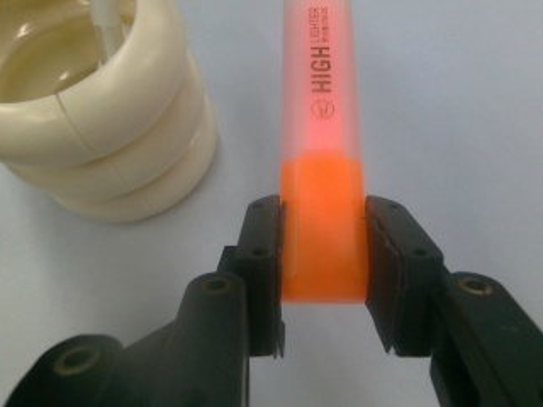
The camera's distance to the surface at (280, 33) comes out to 26.6 cm.
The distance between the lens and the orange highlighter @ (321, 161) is 8.7 cm.
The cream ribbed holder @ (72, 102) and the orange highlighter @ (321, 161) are 9.6 cm apart.
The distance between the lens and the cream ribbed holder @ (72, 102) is 13.1 cm.
